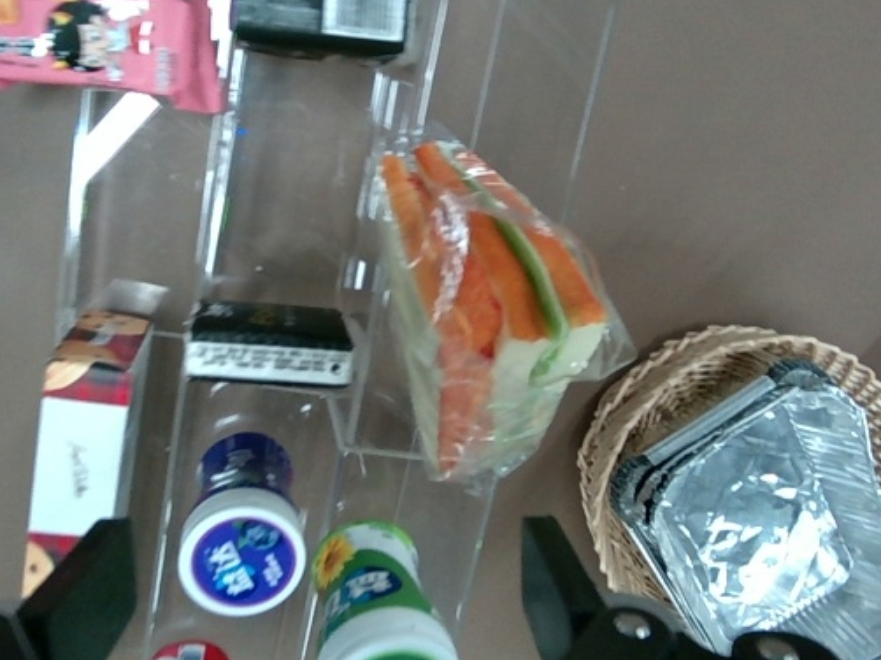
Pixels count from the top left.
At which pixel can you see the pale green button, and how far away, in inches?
Not visible.

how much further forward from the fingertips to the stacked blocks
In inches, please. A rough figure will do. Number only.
No stacked blocks in this image.

